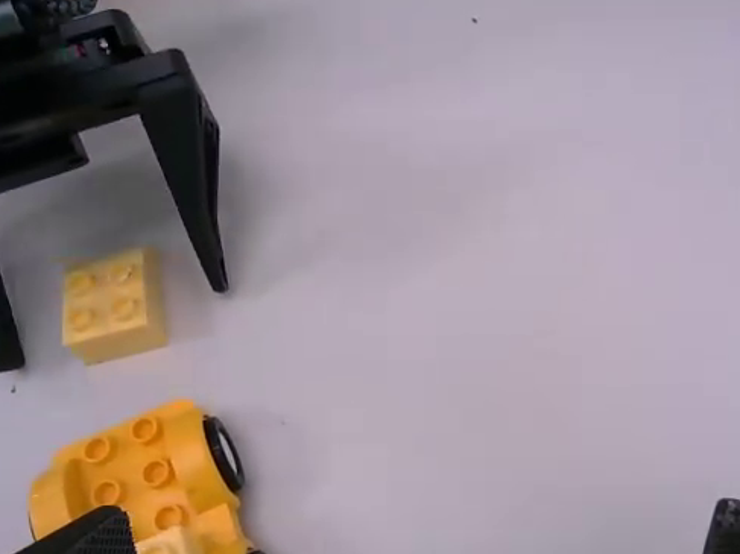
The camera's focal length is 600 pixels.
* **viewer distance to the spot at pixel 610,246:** 249 mm.
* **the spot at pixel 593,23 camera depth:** 329 mm.
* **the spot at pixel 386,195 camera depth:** 275 mm.
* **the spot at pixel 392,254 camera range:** 257 mm.
